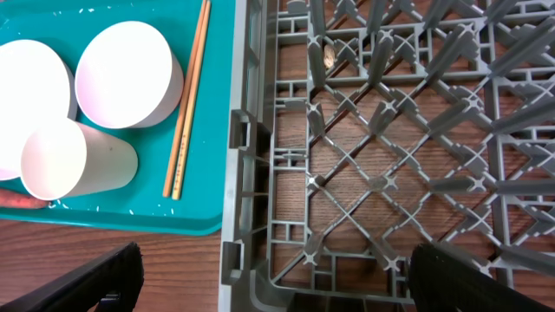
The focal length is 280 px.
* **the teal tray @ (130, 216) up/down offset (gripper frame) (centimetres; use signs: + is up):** -12.9
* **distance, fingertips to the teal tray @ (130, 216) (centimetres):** 28.7
